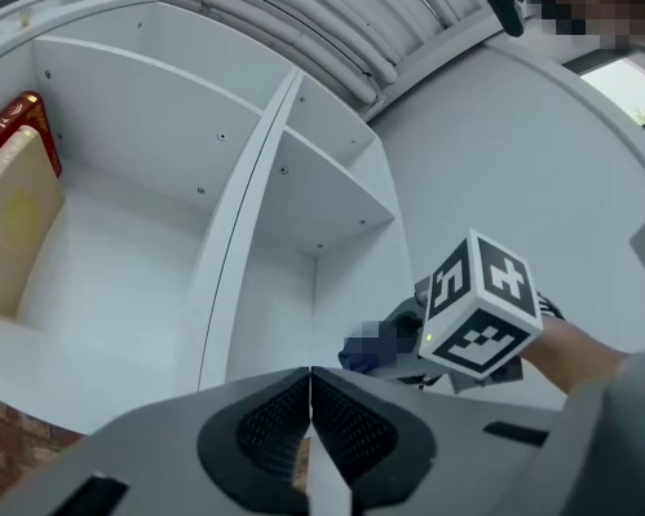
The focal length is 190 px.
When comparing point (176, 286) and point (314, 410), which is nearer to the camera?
point (314, 410)

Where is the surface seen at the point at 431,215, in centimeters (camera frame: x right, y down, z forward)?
(41.4, -16.7, 69.5)

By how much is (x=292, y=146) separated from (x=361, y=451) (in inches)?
11.97

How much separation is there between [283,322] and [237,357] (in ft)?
0.404

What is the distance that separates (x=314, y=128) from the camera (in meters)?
0.495

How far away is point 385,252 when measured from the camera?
36.6 cm

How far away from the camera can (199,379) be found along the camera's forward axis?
88 millimetres

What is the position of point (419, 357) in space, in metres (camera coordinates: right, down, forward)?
(0.094, 0.094, 0.163)

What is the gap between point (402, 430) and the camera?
4.7 centimetres

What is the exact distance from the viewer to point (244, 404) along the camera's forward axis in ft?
0.199

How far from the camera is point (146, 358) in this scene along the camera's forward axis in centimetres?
22.0

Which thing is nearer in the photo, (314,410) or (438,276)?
(314,410)

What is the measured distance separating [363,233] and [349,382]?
360mm

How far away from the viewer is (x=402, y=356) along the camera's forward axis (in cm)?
18.3

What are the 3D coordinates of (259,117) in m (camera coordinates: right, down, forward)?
(-0.076, -0.176, 0.208)

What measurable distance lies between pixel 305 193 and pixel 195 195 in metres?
0.210

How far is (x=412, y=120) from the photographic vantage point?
3.043ft

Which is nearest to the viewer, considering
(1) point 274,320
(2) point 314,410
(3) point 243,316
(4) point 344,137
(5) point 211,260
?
(2) point 314,410

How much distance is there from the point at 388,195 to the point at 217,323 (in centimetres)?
40.6

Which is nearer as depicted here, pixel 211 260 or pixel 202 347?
pixel 202 347

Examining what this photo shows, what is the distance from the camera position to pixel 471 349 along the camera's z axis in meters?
0.108

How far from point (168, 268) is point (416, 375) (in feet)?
1.310

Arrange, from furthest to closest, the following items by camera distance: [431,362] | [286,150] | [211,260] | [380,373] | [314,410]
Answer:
1. [286,150]
2. [380,373]
3. [431,362]
4. [211,260]
5. [314,410]
